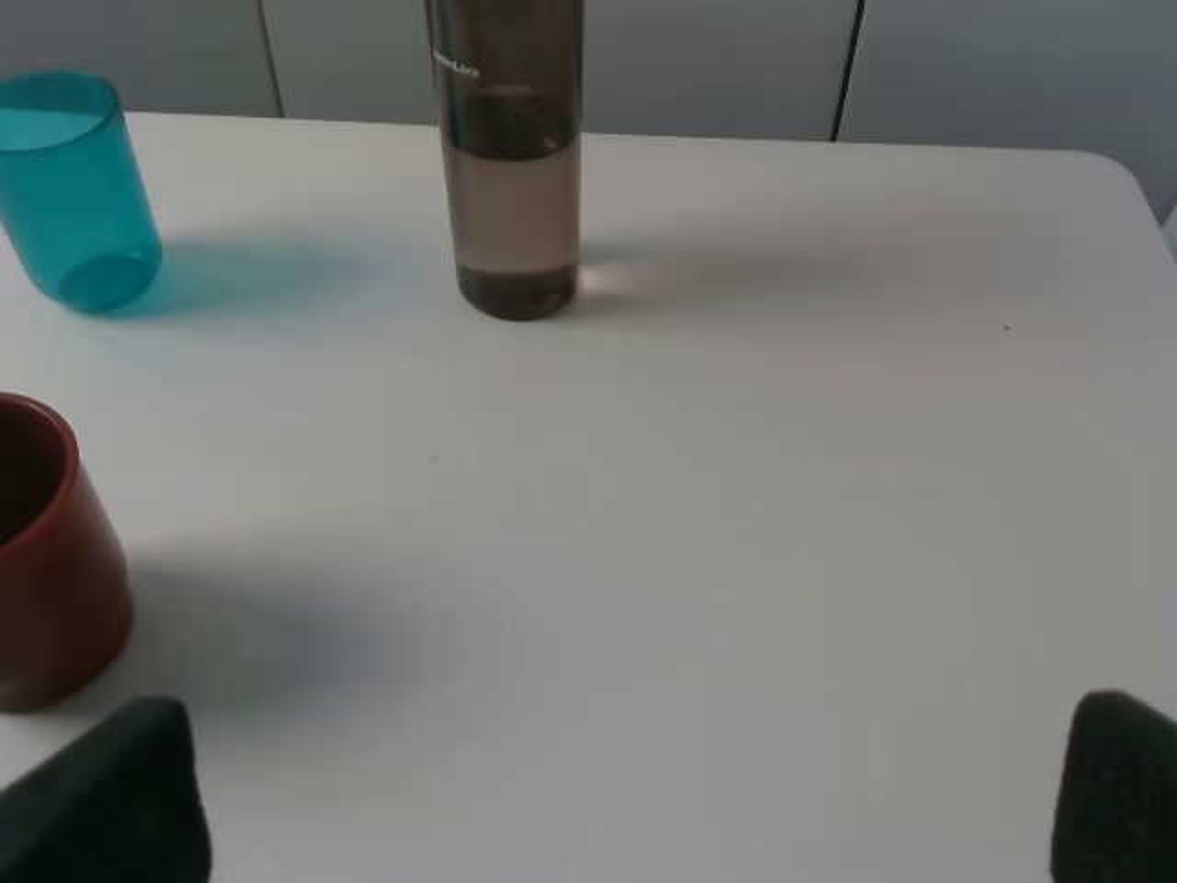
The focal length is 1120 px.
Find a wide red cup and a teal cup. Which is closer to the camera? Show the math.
Wide red cup: at (46, 554), depth ≈ 35.0 cm
Teal cup: at (74, 190), depth ≈ 49.1 cm
Depths: 35.0 < 49.1
Closer to the camera: wide red cup
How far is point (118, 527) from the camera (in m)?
0.451
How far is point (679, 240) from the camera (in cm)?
59.7
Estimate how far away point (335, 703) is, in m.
0.399
